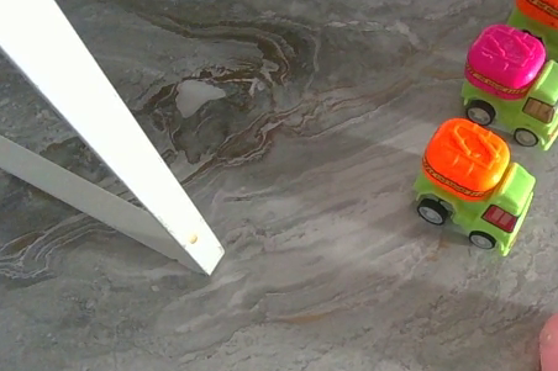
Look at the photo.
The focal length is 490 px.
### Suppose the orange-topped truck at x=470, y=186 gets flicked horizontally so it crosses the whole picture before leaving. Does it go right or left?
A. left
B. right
A

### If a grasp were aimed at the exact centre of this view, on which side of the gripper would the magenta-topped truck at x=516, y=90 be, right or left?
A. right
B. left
A

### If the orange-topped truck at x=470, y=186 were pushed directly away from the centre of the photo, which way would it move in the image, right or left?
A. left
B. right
B

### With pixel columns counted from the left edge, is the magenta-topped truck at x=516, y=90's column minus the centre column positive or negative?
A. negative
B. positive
B

